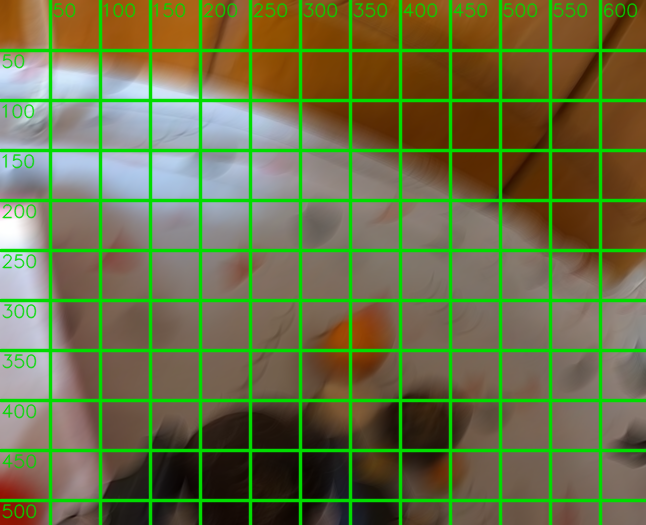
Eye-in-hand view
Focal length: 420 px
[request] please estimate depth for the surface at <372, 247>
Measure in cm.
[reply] 35.1
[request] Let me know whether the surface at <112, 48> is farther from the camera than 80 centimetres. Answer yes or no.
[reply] No.
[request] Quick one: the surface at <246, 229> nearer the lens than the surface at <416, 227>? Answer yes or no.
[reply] Yes.
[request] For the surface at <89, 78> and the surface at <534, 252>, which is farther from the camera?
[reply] surface at <534, 252>
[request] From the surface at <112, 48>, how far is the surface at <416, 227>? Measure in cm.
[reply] 34.3
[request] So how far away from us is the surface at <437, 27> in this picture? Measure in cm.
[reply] 36.7
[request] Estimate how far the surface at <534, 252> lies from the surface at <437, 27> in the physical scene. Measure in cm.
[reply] 32.4
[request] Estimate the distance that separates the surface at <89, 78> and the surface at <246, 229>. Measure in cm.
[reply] 23.3
